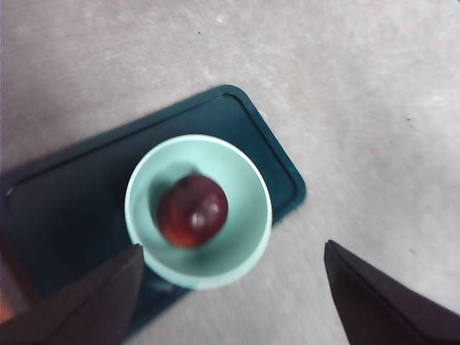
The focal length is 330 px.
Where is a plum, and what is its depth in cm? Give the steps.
Position in the image: (192, 210)
Edge pixels: (165, 237), (219, 186)
Apparent span = √((219 − 165)² + (237 − 186)²) = 74 px
Physical span ≈ 6.2 cm
Depth = focal length × physical span / apparent span = 330 × 6.2 / 74 = 27.6 cm
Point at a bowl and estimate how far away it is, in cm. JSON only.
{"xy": [244, 241], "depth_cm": 28.8}
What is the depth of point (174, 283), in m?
0.29
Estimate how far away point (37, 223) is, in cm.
26.6
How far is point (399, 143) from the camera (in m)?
0.46
